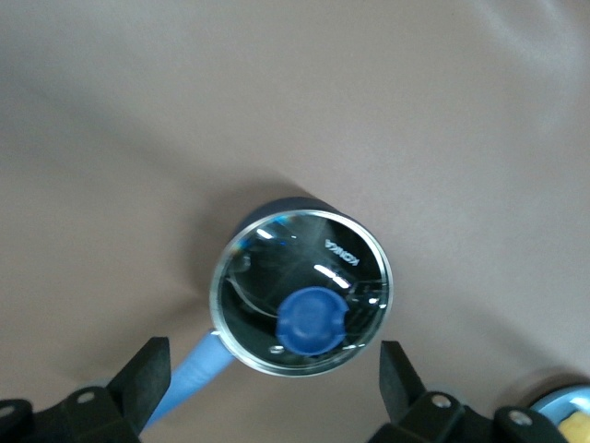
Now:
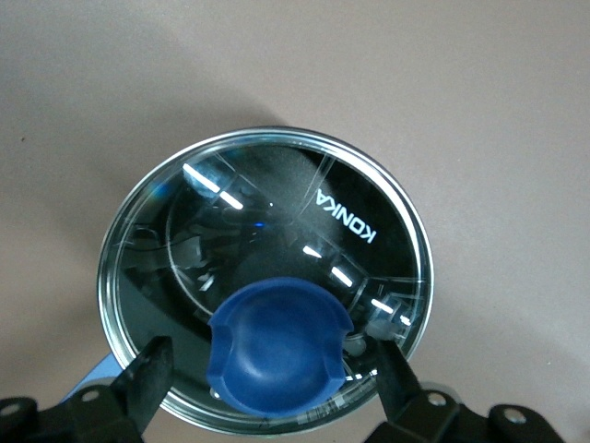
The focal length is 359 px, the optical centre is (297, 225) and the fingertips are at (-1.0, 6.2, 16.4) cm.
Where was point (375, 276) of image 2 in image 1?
[361, 280]
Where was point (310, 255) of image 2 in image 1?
[321, 272]
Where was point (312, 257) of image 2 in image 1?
[323, 273]
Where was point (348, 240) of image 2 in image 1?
[344, 264]
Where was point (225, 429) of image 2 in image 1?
[280, 373]
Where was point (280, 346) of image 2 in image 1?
[312, 319]
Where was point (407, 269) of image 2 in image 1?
[378, 276]
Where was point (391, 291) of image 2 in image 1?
[369, 288]
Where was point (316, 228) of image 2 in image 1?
[326, 259]
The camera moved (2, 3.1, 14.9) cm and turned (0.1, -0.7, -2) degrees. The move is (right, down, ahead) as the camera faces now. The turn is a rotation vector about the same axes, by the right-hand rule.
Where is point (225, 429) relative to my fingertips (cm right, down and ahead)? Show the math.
Match in image 1: (280, 373)
Lens distortion: small
Corrected for the turn = (280, 373) rotated by (-0.1, 0.7, 2) degrees = (279, 373)
Shift in y = 373 - 429 = -56 px
Pixels from centre = 373 - 225 = 148 px
Depth = (focal length * move down - pixels from centre * move ahead) / shift = (359 * 3.1 - 148 * 14.9) / (-56) = (1112.9 - 2205.2) / (-56) = -1092.3 / (-56) = 19.5 cm
Right of the camera: about -4.0 cm
Down from the camera: about 11.2 cm
Offset = (right, down, depth) - fingertips = (-4.0, 11.2, 19.5) - (-1.0, 6.2, 16.4) = (-3.0, 5.0, 3.1) cm
Between the fingers? no
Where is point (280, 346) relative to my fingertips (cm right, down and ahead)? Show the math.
Match in image 1: (312, 319)
Lens distortion: small
Corrected for the turn = (312, 319) rotated by (-0.1, 0.7, 2) degrees = (313, 320)
Shift in x = 313 - 280 = 33 px
Pixels from centre = 313 - 297 = 16 px
Depth = (focal length * move right - pixels from centre * move ahead) / shift = (359 * 2 - 16 * 14.9) / 33 = (718 - 238.4) / 33 = 479.6 / 33 = 14.5 cm
Right of the camera = (x - centre x) * depth / focal length = (280 - 297) * 14.5 / 359 = -0.7 cm
Down from the camera = (y - centre y) * depth / focal length = (346 - 225) * 14.5 / 359 = 4.9 cm
Offset = (right, down, depth) - fingertips = (-0.7, 4.9, 14.5) - (-1.0, 6.2, 16.4) = (0.3, -1.3, -1.9) cm
Between the fingers? maybe
